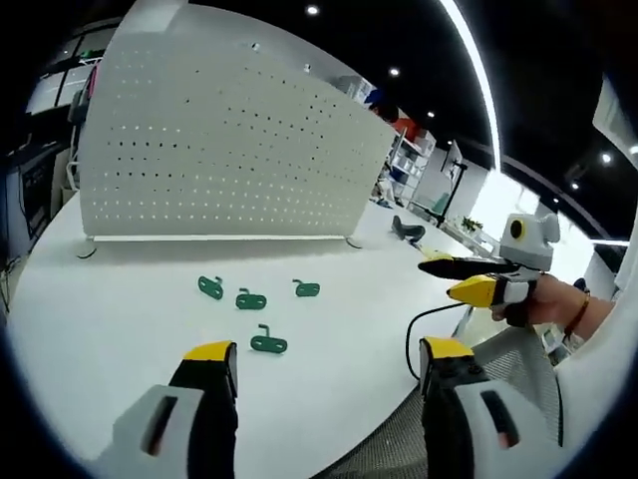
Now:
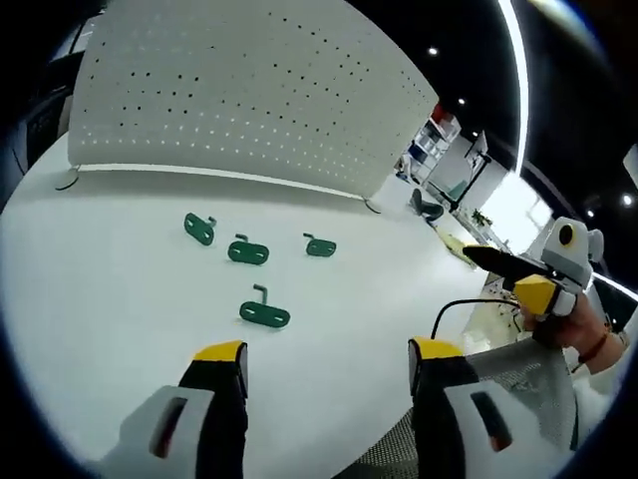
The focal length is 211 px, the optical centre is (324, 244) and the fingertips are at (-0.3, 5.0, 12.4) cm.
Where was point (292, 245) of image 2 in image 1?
[285, 291]
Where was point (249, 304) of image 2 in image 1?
[257, 338]
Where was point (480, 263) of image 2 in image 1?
[438, 275]
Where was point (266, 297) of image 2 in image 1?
[268, 332]
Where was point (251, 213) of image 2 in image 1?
[250, 269]
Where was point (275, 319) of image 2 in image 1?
[276, 347]
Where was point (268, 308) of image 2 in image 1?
[271, 339]
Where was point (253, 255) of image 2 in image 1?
[255, 303]
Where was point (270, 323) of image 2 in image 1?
[273, 350]
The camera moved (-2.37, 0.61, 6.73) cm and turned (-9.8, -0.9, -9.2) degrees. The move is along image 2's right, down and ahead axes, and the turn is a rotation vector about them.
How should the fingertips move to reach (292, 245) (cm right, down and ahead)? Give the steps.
In image 1: (285, 291)
Lens distortion: small
Without the rotation = (285, 291) rotated by (9.8, 0.9, 9.2) degrees = (285, 248)
Parallax in x = 285 - 292 = -7 px, too small to triangulate
Estimated depth: about 28.0 cm
Right of the camera = (x - centre x) * depth / focal length = (292 - 324) * 28.0 / 211 = -4.2 cm
Down from the camera = (y - centre y) * depth / focal length = (245 - 244) * 28.0 / 211 = 0.1 cm
From the fingertips = (right, down, depth) - fingertips = (-4.2, 0.1, 28.0) - (-0.3, 5.0, 12.4) = (-3.9, -4.9, 15.6) cm
Would closing now pinch that exact spot? no
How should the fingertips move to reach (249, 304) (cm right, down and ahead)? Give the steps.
In image 1: (257, 338)
Lens distortion: too large to triangulate
Estimated depth: about 16.2 cm
Right of the camera: about -6.2 cm
Down from the camera: about 5.0 cm
From the fingertips = (right, down, depth) - fingertips = (-6.2, 5.0, 16.2) - (-0.3, 5.0, 12.4) = (-5.9, 0.0, 3.8) cm
Would closing now pinch that exact spot? no
